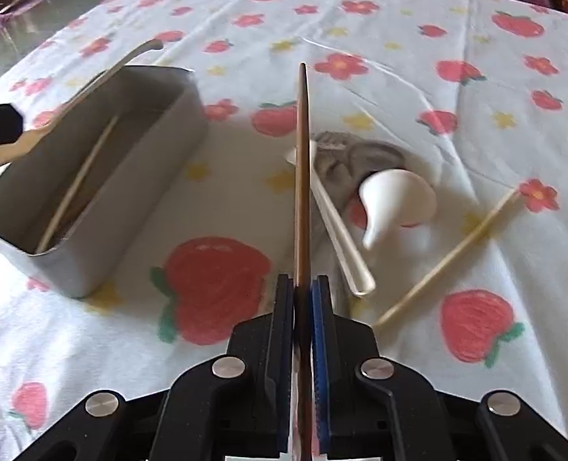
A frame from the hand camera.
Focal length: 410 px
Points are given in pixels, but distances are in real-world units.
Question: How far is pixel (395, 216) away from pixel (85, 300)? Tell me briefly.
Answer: I'd say 218 millimetres.

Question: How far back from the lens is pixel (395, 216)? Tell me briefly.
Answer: 248 millimetres from the camera.

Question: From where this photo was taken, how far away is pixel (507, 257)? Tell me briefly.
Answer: About 240 millimetres.

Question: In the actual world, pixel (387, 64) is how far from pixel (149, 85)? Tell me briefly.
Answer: Straight line: 247 millimetres.

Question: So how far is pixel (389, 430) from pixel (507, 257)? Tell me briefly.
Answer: My estimate is 215 millimetres.

